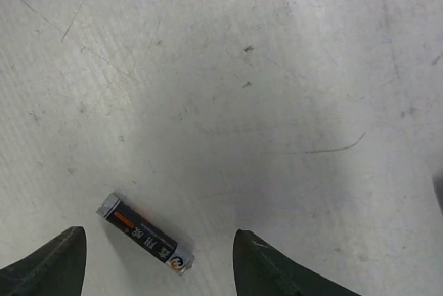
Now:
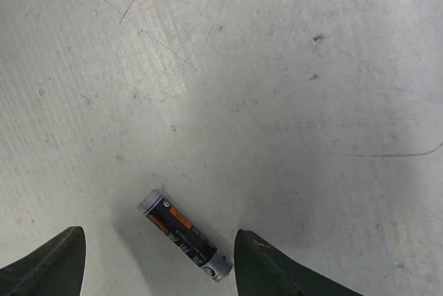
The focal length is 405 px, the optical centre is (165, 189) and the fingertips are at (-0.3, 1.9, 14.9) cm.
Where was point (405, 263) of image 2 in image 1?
[340, 246]
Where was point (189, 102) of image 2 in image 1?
[135, 113]
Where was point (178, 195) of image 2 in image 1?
[130, 200]
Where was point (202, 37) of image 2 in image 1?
[142, 52]
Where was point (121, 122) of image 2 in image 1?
[69, 136]
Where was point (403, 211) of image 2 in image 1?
[334, 200]
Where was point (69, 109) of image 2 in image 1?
[16, 126]
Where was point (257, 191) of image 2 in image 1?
[203, 191]
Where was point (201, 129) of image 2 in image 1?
[147, 138]
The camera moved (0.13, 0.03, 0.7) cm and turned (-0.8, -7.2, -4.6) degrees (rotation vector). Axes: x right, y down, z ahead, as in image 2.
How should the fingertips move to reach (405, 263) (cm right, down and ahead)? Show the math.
Match in image 1: (340, 246)
Lens distortion: small
Without the rotation = (340, 246) rotated by (0.8, 7.2, 4.6) degrees = (398, 261)
Disparity in x = 398 - 405 = -7 px, too small to triangulate
Estimated depth ≈ 13.6 cm
Right of the camera = (x - centre x) × depth / focal length = (405 - 165) × 13.6 / 405 = 8.1 cm
Down from the camera = (y - centre y) × depth / focal length = (263 - 189) × 13.6 / 405 = 2.5 cm
Offset = (right, down, depth) - fingertips = (8.1, 2.5, 13.6) - (-0.3, 1.9, 14.9) = (8.4, 0.6, -1.3) cm
Between the fingers? no
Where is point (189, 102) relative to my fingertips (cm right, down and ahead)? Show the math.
Match in image 1: (135, 113)
Lens distortion: small
Without the rotation = (135, 113) rotated by (0.8, 7.2, 4.6) degrees = (192, 107)
Disparity in y = 107 - 102 = 5 px, too small to triangulate
Estimated depth ≈ 13.9 cm
Right of the camera = (x - centre x) × depth / focal length = (189 - 165) × 13.9 / 405 = 0.8 cm
Down from the camera = (y - centre y) × depth / focal length = (102 - 189) × 13.9 / 405 = -3.0 cm
Offset = (right, down, depth) - fingertips = (0.8, -3.0, 13.9) - (-0.3, 1.9, 14.9) = (1.1, -4.9, -1.0) cm
Between the fingers? no
